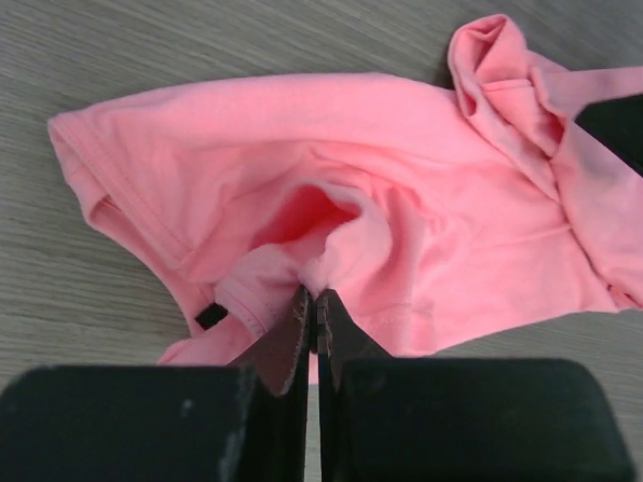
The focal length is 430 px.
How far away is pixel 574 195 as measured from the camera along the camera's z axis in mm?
291

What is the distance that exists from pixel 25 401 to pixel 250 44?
0.220 meters

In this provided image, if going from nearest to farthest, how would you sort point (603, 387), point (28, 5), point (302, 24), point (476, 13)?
point (28, 5) < point (302, 24) < point (476, 13) < point (603, 387)

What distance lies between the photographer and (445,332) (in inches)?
11.02

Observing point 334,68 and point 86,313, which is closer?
point 86,313

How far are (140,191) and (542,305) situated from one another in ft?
0.936

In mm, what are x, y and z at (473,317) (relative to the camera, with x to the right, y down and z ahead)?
(105, 53, 290)

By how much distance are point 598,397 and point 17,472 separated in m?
0.043

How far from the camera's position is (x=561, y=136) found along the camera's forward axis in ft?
0.900

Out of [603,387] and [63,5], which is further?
[603,387]

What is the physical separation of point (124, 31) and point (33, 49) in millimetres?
38

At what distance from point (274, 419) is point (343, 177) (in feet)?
0.636

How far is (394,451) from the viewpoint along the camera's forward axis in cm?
3.0

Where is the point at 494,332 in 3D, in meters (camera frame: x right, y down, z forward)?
(0.127, 0.067, 0.307)

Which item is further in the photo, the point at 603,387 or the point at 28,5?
the point at 603,387

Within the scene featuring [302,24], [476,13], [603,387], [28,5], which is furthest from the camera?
[603,387]

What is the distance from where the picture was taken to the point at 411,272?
0.227m

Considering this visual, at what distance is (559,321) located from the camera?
33.5 centimetres

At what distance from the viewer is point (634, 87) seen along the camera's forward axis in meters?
0.308

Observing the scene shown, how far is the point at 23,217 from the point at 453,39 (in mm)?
258

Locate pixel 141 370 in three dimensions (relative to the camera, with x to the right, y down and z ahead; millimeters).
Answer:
(-14, 10, 34)

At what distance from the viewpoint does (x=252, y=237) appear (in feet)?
0.680

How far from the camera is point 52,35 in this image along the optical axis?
0.185 m
